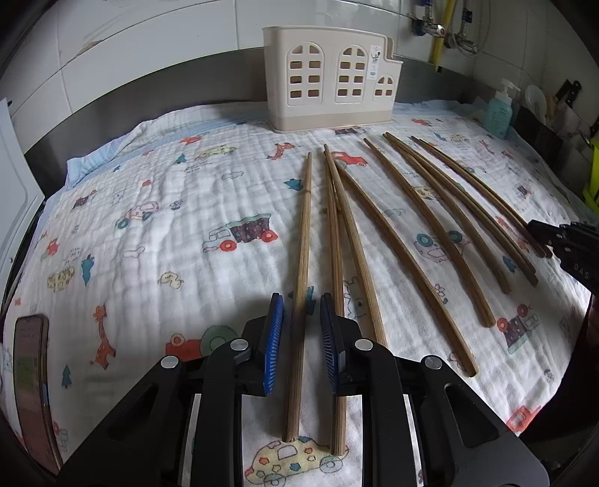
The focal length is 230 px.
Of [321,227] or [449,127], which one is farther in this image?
[449,127]

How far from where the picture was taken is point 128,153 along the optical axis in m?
0.268

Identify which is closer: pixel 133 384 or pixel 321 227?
pixel 133 384

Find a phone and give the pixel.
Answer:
(31, 382)

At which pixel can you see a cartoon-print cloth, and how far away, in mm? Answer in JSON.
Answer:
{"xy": [168, 224], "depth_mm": 168}

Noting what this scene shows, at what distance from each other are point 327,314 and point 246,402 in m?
0.062

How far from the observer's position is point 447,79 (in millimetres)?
394

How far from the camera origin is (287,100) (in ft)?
0.789

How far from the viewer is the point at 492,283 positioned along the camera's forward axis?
0.131m

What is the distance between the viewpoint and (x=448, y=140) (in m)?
0.292

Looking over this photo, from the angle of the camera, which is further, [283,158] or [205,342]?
[283,158]

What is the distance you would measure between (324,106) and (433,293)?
0.250m

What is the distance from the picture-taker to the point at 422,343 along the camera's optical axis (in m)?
0.110

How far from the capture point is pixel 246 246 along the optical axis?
6.09 inches

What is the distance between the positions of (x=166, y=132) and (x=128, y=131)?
8.9 centimetres

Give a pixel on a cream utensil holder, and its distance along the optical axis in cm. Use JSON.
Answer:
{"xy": [329, 79], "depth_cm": 22.9}

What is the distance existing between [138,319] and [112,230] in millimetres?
109

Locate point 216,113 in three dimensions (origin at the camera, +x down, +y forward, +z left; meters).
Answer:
(-0.201, 0.303, 0.134)

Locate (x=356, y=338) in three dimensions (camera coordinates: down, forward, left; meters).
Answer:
(0.037, 0.081, -0.021)

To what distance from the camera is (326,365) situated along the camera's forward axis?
10.6cm
